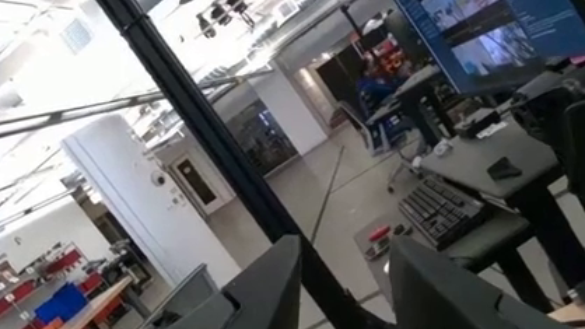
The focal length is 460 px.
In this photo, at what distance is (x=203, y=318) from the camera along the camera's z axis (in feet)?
0.217

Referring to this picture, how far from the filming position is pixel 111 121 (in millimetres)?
4188

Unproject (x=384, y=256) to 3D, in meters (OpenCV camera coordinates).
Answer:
(0.248, 0.250, 1.219)

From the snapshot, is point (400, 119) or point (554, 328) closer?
point (554, 328)

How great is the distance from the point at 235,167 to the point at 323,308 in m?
0.233

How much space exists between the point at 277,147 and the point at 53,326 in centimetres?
284.9

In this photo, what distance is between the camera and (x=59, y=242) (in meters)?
4.997

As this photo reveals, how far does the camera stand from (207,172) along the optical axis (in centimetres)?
499.1

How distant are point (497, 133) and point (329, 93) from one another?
4.001 metres

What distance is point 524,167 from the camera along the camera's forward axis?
3.286 ft

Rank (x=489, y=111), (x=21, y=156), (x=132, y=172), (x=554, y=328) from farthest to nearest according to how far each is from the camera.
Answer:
(x=21, y=156)
(x=132, y=172)
(x=489, y=111)
(x=554, y=328)

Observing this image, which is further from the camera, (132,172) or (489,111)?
(132,172)

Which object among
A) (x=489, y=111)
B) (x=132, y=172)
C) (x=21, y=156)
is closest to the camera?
(x=489, y=111)

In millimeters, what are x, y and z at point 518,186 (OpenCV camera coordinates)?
(478, 47, 947)

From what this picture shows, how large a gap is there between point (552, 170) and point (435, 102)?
2.571 metres

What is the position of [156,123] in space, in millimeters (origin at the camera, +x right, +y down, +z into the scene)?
(-1454, -433, 4899)

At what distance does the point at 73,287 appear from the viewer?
3752mm

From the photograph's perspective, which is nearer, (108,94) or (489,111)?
(489,111)

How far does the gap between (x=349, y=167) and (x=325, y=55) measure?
1.284m

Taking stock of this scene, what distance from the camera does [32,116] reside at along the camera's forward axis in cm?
331.5

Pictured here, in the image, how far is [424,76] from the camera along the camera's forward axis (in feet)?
11.263

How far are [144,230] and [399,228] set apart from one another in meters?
3.267

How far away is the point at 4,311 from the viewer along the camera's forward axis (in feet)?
15.901
